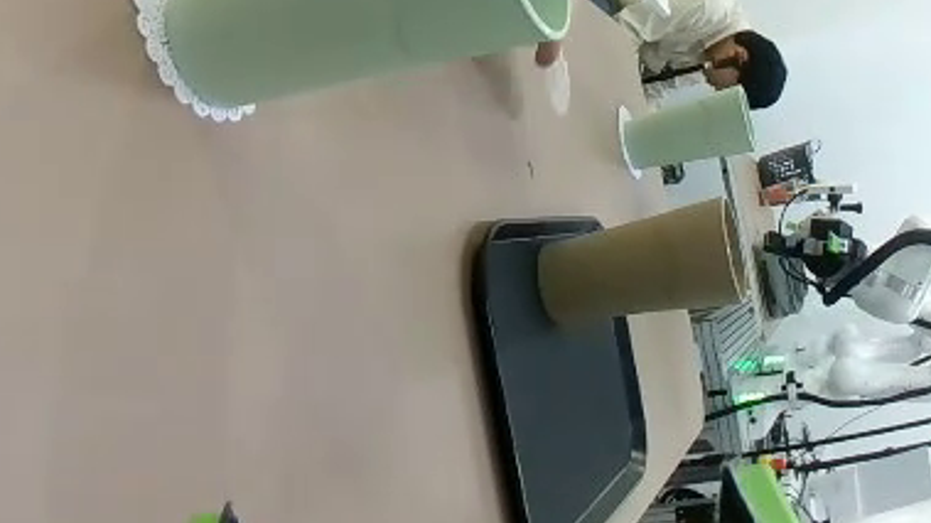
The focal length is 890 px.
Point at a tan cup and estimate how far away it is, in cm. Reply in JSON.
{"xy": [676, 259], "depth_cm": 65.8}
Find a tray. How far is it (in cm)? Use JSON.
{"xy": [563, 386], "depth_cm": 70.9}
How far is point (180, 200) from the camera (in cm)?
35.4
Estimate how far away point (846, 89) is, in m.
3.505
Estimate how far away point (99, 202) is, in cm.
31.1
